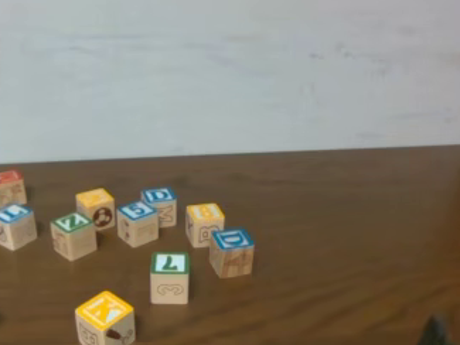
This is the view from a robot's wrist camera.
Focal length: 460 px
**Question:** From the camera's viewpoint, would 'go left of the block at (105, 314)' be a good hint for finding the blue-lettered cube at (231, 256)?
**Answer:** no

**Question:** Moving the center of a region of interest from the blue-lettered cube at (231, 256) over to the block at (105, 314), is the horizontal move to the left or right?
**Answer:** left

